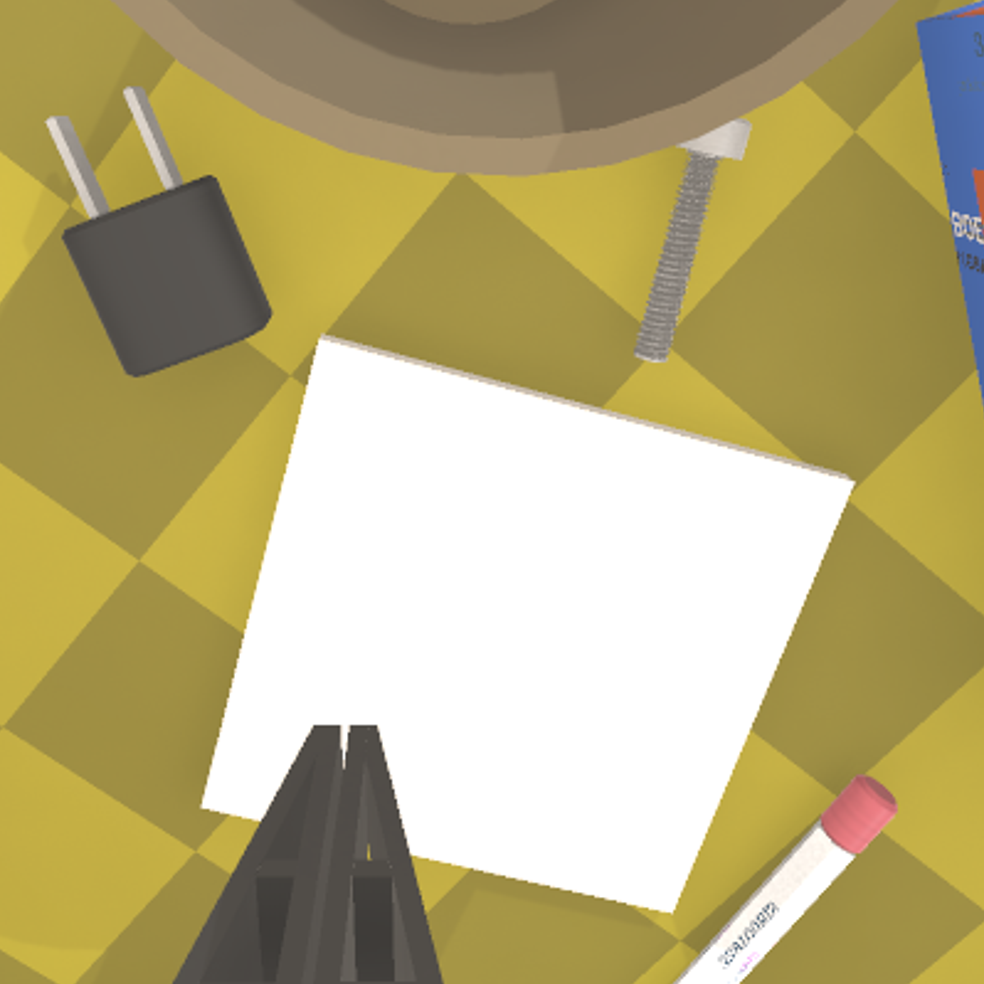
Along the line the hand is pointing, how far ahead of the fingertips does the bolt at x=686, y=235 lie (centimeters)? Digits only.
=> 7.4
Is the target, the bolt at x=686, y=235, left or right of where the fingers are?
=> right
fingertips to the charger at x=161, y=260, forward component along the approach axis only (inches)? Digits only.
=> 2.5
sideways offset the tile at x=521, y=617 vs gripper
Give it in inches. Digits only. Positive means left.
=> -1.0
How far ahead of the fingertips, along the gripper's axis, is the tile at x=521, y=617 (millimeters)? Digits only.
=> 75
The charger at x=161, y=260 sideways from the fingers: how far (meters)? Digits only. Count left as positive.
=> 0.032
